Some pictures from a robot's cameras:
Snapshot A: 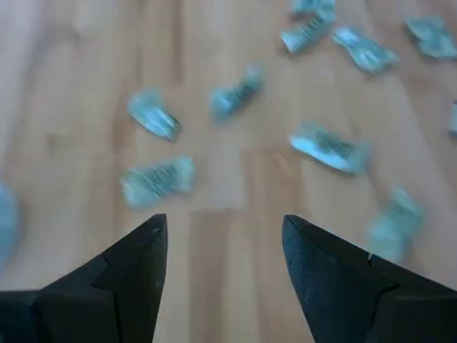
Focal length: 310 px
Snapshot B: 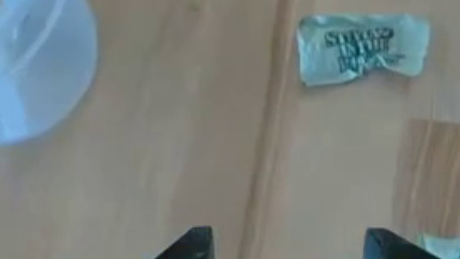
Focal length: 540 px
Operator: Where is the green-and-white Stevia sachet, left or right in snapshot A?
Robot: left
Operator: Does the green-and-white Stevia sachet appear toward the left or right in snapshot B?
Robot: right
